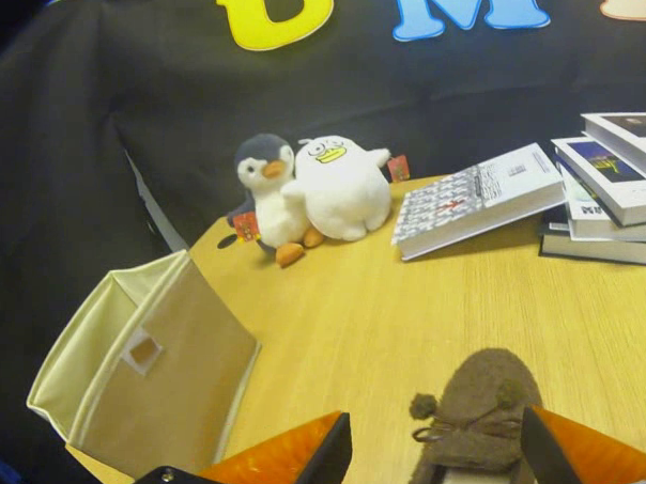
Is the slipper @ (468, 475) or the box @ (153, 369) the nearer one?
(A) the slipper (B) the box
(A) the slipper

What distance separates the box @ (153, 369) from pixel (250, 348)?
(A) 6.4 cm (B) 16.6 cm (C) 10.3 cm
(B) 16.6 cm

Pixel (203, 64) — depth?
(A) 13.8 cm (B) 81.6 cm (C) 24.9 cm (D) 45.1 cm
(B) 81.6 cm

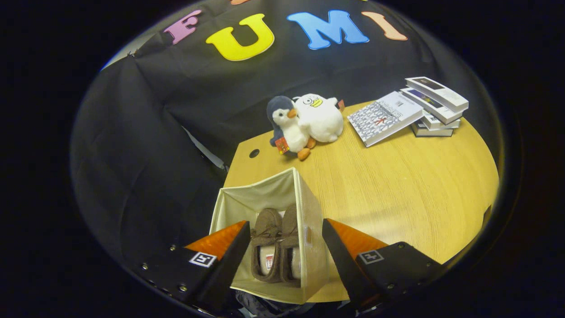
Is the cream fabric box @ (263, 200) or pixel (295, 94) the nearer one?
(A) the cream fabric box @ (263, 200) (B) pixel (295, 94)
(A) the cream fabric box @ (263, 200)

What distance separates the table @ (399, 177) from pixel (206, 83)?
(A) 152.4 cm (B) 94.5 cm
(B) 94.5 cm

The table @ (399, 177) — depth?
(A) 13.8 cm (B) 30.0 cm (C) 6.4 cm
(B) 30.0 cm

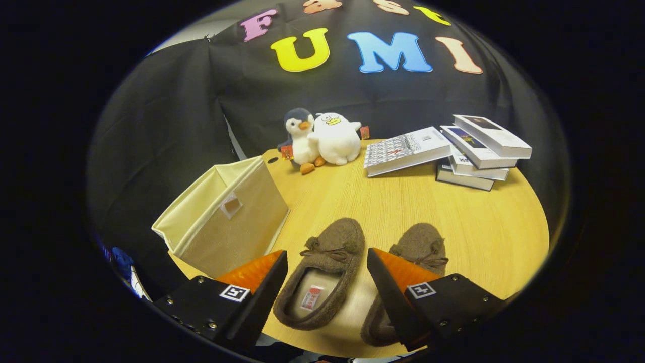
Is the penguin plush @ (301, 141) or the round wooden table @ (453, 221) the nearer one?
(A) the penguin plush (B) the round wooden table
(B) the round wooden table

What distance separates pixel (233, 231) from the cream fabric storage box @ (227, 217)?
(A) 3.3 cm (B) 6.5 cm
(A) 3.3 cm

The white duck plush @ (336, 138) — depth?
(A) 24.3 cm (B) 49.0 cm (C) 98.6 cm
(B) 49.0 cm

